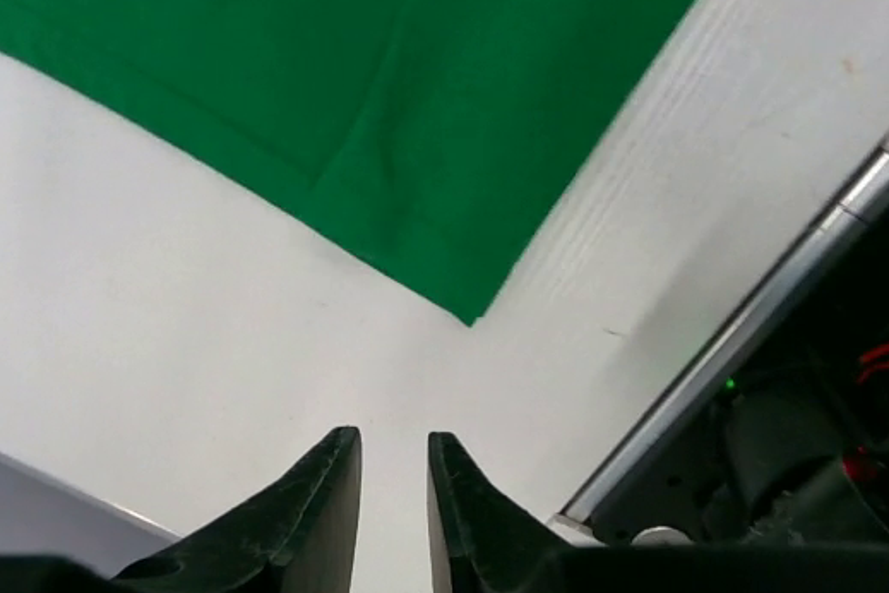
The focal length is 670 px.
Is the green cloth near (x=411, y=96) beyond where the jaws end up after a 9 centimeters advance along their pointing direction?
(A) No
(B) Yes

(B) Yes

